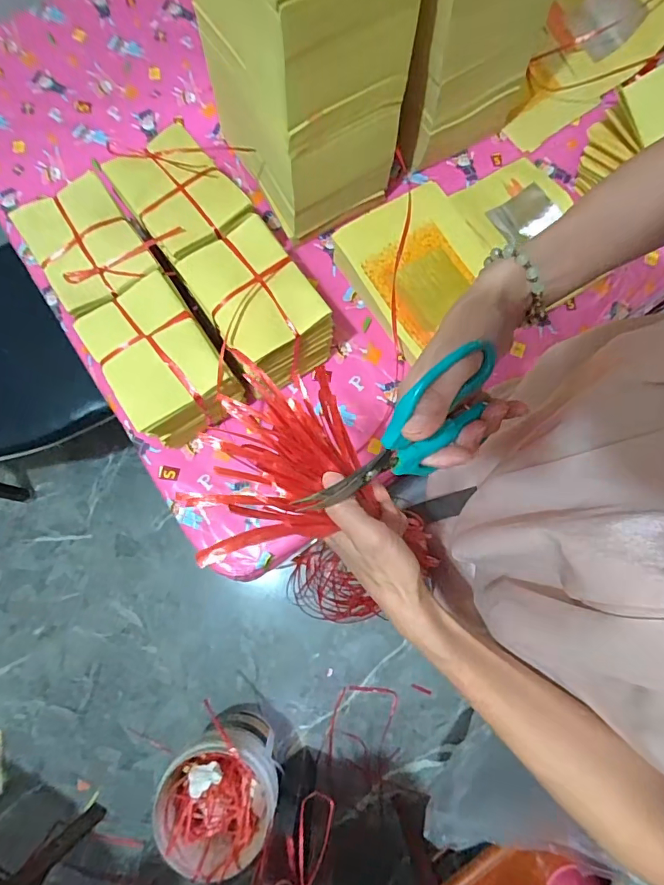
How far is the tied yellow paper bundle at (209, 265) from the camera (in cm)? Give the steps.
Edges: (150, 142), (313, 369)
True size ≈ 37.4 cm
Size in pixels = √((313 − 150)² + (369 − 142)²) = 279 px
Focal length ≈ 470 px
Depth = focal length × true size ÷ size in pixels = 470 × 37.4 ÷ 279 = 63.0 cm
